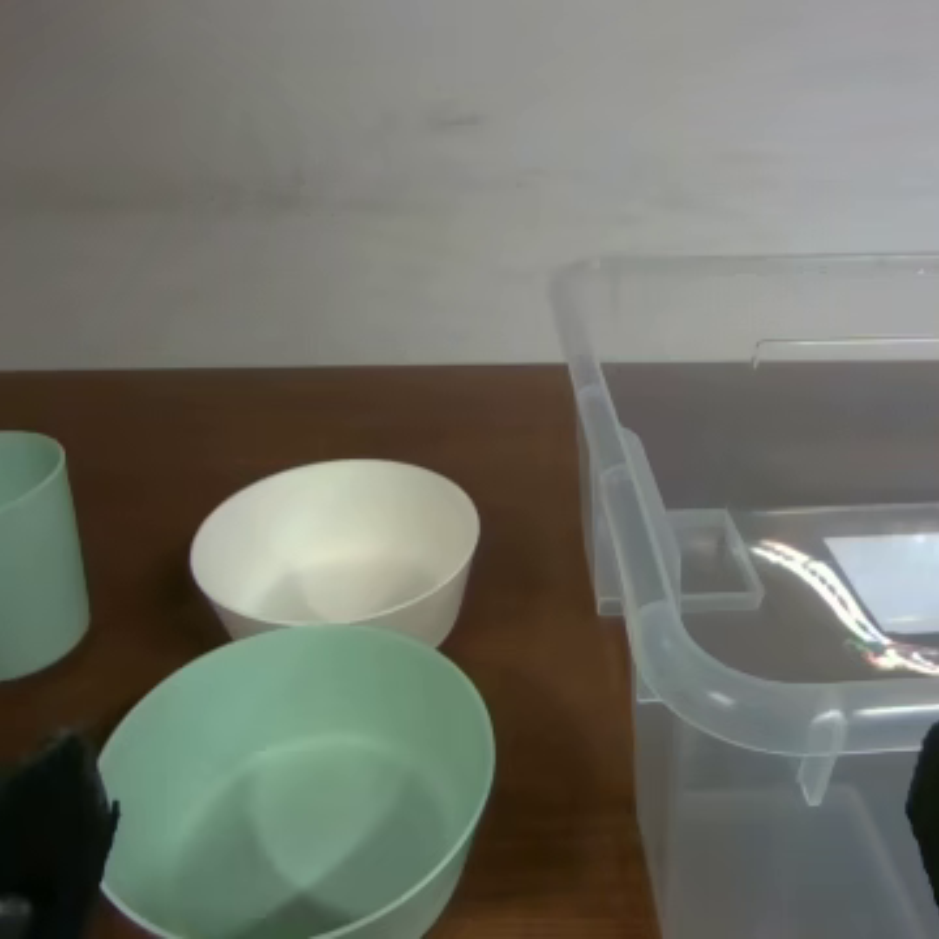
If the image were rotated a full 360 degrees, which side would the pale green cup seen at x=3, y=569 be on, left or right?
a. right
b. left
b
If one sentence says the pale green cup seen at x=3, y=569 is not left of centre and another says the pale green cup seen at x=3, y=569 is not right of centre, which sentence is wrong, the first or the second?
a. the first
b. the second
a
